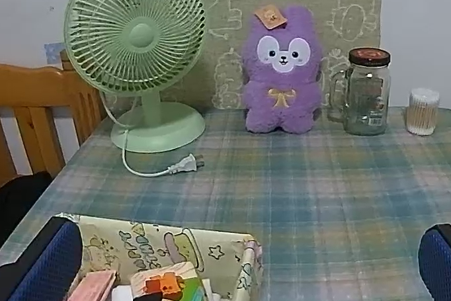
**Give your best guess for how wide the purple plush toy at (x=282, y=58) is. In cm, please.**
Roughly 12.8 cm

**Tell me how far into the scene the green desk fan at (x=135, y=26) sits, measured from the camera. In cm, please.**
Roughly 53.9 cm

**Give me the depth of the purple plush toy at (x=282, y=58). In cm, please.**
Roughly 68.4 cm

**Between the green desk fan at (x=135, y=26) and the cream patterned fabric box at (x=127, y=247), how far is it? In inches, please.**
Roughly 12.2 in

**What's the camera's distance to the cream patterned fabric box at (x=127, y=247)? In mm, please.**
Roughly 350 mm

